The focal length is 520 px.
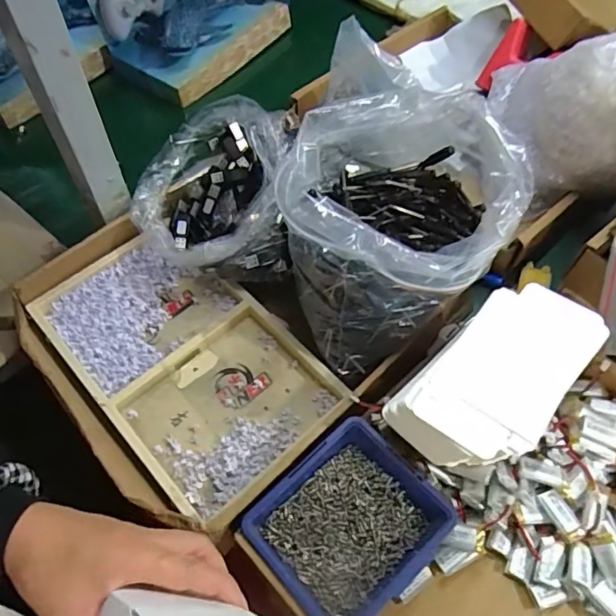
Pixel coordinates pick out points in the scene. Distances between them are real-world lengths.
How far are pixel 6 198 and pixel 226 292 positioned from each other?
14.64 inches

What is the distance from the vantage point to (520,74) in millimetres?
692

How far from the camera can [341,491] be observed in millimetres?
463

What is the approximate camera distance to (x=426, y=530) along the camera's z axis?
440mm

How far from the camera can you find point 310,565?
435 mm

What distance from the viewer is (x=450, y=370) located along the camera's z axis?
428 mm

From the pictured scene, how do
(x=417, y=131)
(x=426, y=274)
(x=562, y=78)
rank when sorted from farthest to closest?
(x=562, y=78)
(x=417, y=131)
(x=426, y=274)

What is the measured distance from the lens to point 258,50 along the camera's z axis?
89.0cm

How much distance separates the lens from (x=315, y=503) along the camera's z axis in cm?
45.8

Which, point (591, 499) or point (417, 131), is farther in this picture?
point (417, 131)

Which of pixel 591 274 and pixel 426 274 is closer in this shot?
pixel 426 274

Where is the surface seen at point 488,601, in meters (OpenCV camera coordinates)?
(0.155, 0.253, 0.453)

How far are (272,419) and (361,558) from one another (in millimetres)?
154

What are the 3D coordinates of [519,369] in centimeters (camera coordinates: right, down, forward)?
(17.1, 5.1, 43.1)

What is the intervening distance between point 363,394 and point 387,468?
0.246 feet

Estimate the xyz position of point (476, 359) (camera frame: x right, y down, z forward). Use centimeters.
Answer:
(13.8, 4.2, 43.3)

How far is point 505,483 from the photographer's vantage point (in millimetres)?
457

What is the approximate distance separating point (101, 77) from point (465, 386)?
0.818 meters

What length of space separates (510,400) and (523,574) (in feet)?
0.538

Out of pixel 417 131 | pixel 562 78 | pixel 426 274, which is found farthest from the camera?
pixel 562 78

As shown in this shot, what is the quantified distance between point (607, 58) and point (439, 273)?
33.5 centimetres

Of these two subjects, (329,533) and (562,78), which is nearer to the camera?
(329,533)

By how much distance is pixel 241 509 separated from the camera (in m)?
0.439
